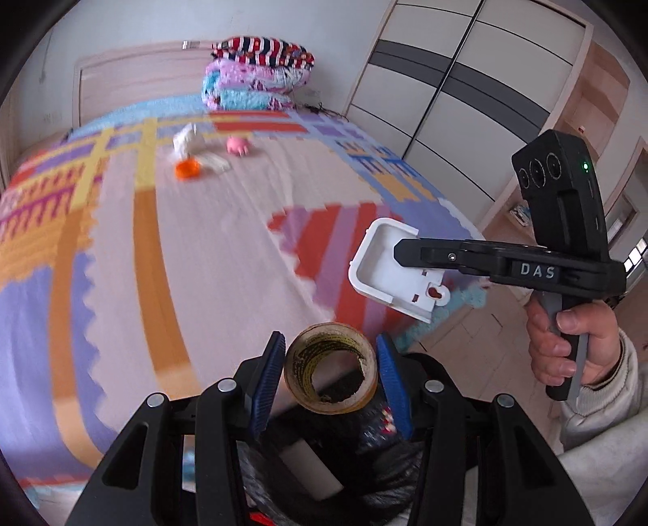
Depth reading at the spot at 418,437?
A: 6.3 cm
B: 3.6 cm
A
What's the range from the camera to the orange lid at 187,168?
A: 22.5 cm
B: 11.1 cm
A
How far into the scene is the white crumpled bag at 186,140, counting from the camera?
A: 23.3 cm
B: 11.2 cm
A
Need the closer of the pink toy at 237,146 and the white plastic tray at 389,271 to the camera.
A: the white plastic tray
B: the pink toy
A
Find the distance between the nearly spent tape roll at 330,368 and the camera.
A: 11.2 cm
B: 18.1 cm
B
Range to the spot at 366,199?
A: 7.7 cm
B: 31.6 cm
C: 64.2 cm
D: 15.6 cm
B
